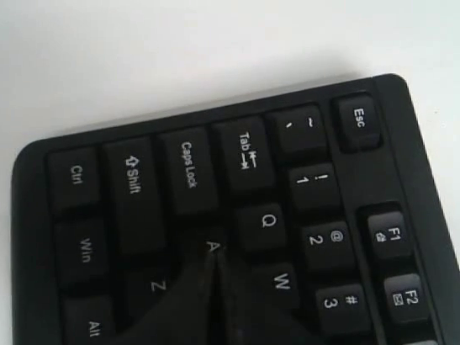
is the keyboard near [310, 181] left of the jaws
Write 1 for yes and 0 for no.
0
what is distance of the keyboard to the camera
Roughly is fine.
The camera is 5 inches from the keyboard.
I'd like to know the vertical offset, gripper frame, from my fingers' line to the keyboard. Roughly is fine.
Jog 1 inch up.
